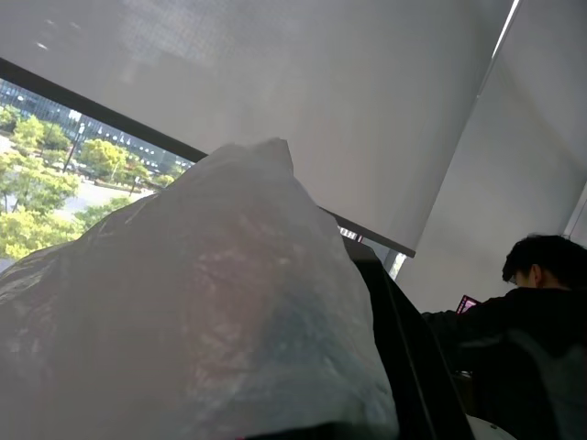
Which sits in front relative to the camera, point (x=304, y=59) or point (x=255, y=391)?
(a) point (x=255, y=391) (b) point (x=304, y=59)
(a) point (x=255, y=391)
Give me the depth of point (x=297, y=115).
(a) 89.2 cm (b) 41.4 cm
(a) 89.2 cm
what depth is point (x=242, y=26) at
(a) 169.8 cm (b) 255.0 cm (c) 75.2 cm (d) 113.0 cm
(c) 75.2 cm
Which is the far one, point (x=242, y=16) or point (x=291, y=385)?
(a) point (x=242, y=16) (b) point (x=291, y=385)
(a) point (x=242, y=16)
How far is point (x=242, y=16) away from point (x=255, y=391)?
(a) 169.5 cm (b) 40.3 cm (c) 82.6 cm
(c) 82.6 cm
